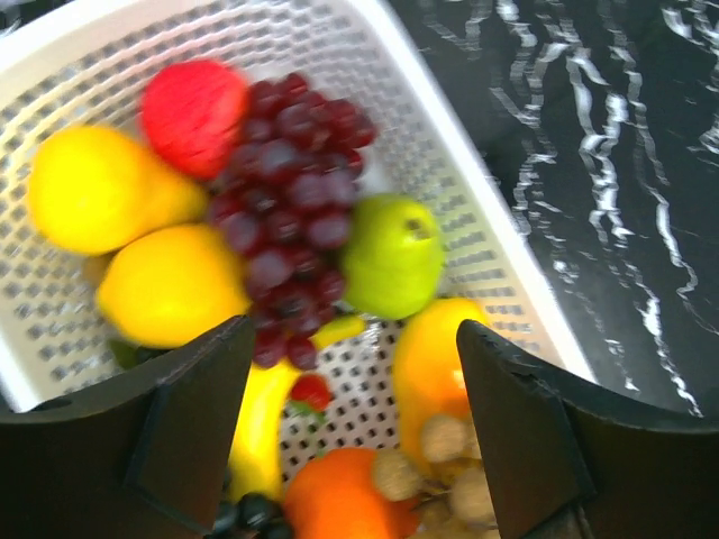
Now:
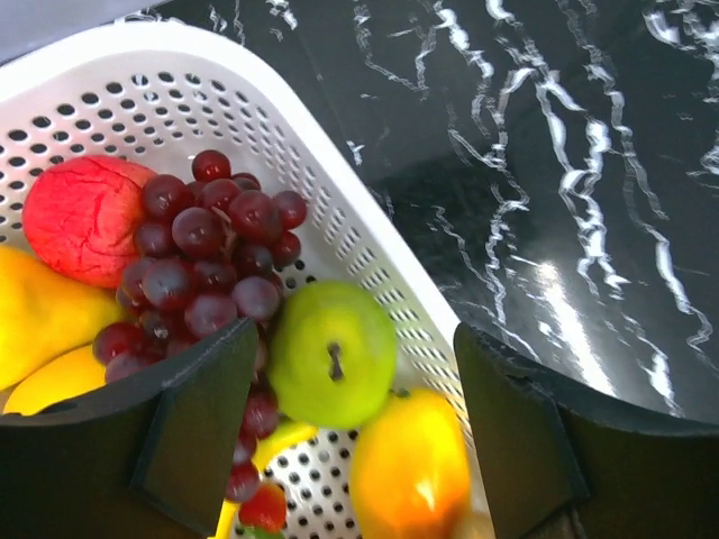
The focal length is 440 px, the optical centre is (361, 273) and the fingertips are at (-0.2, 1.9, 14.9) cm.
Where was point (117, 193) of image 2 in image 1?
[227, 91]
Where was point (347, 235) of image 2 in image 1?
[413, 152]
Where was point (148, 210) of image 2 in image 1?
[252, 108]
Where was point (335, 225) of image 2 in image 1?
[404, 144]
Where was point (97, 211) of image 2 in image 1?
[209, 104]
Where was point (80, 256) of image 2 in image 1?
[189, 141]
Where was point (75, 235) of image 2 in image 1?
[189, 122]
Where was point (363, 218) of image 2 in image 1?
[439, 132]
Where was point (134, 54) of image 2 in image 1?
out of view
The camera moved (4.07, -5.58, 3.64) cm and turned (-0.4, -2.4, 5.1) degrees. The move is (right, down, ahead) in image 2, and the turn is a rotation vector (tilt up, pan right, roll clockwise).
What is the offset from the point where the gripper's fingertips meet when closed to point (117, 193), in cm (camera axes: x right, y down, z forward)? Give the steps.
Match in image 1: (227, 91)
Lens distortion: small
With the camera's turn undone = (227, 91) rotated by (0.4, 2.4, -5.1) degrees = (231, 101)
Disparity in x = 231 - 117 = 114 px
Pixels from centre = 231 - 361 = -130 px
Depth = (focal length · move right - pixels from centre · move ahead) / disparity = (440 · 4.07 - (-130) · 3.64) / 114 = (1790.8 - (-473.2)) / 114 = 2264 / 114 = 19.9 cm
Right of the camera = (x - centre x) · depth / focal length = (117 - 361) · 19.9 / 440 = -11.0 cm
Down from the camera = (y - centre y) · depth / focal length = (193 - 273) · 19.9 / 440 = -3.6 cm
Offset = (right, down, depth) - fingertips = (-11.0, -3.6, 19.9) - (-0.2, 1.9, 14.9) = (-10.8, -5.5, 5.0) cm
Between the fingers? no
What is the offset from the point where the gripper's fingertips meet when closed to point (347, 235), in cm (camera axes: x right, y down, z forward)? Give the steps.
Match in image 1: (413, 152)
Lens distortion: small
With the camera's turn undone = (413, 152) rotated by (0.4, 2.4, -5.1) degrees = (421, 143)
Disparity in y = 143 - 235 = -92 px
Pixels from centre = 143 - 273 = -130 px
Depth = (focal length · move down - pixels from centre · move ahead) / disparity = (440 · (-5.58) - (-130) · 3.64) / (-92) = (-2455.2 - (-473.2)) / (-92) = -1982 / (-92) = 21.5 cm
Right of the camera = (x - centre x) · depth / focal length = (347 - 361) · 21.5 / 440 = -0.7 cm
Down from the camera = (y - centre y) · depth / focal length = (235 - 273) · 21.5 / 440 = -1.9 cm
Offset = (right, down, depth) - fingertips = (-0.7, -1.9, 21.5) - (-0.2, 1.9, 14.9) = (-0.5, -3.8, 6.6) cm
Between the fingers? no
